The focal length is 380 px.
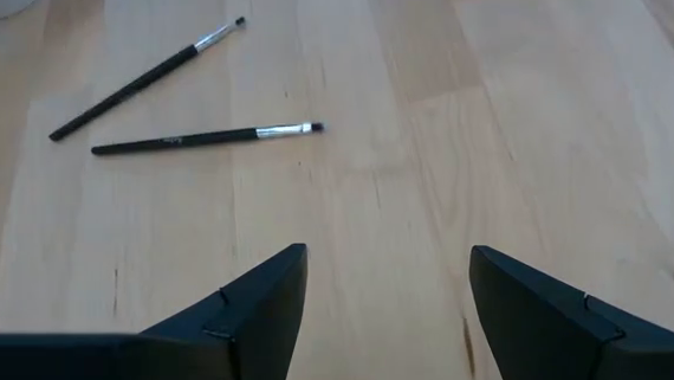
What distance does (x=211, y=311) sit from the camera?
0.067 m

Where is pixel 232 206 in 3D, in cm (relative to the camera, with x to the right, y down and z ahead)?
(-5.4, 0.9, 20.1)

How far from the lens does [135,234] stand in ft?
0.678

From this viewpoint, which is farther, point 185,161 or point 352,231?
point 185,161

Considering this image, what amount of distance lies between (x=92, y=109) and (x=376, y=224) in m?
0.193

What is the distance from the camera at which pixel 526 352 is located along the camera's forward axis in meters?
0.076

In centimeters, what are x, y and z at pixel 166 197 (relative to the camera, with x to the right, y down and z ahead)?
(-9.3, 0.4, 21.2)

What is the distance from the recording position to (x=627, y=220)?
0.159 meters

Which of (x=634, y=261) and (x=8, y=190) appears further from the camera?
(x=8, y=190)

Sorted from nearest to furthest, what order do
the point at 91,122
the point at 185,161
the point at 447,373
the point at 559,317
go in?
the point at 559,317, the point at 447,373, the point at 185,161, the point at 91,122

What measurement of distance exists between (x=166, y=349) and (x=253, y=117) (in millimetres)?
190

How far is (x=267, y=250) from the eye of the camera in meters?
0.188

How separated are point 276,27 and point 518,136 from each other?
16.0 centimetres

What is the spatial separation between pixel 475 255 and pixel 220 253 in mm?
133

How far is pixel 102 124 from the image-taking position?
0.792ft

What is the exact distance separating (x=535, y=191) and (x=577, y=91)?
6.0 cm

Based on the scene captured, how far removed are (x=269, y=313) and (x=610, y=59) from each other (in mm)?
212

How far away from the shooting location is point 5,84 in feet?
0.899

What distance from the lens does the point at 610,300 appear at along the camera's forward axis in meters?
0.149

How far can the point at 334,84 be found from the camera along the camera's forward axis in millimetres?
218

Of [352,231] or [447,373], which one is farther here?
[352,231]

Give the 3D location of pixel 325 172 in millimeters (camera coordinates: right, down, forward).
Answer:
(-6, -9, 198)

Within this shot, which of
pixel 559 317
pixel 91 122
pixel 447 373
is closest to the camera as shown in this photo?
pixel 559 317
